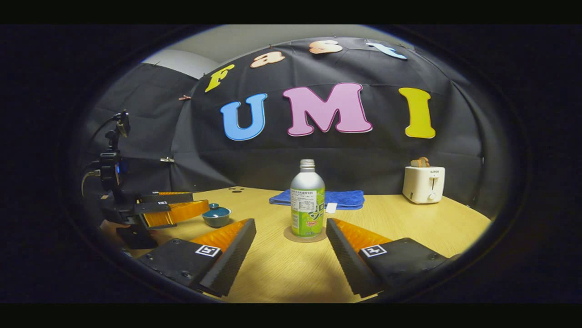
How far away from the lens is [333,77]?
1.714ft

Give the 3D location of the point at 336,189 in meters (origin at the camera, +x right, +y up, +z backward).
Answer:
(0.198, -0.110, -0.624)

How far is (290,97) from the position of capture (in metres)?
0.607

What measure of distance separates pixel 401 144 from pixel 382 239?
0.588 m

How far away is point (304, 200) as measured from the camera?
0.829ft

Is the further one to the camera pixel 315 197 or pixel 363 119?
pixel 363 119

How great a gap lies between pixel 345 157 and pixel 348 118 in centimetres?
19.0

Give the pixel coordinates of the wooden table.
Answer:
(409, 228)

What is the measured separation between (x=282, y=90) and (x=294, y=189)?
1.913 ft

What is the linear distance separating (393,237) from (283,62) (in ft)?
2.993

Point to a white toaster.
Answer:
(423, 184)

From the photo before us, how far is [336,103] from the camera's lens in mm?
548

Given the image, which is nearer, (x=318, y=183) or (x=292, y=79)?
(x=318, y=183)

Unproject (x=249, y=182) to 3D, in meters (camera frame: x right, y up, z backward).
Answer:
(-0.234, -0.095, -0.769)

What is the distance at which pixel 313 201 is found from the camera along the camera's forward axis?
0.252m

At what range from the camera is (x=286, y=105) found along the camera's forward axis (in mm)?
620

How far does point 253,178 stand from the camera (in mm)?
754

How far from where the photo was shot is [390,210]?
1.232ft

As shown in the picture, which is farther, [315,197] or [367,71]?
[367,71]
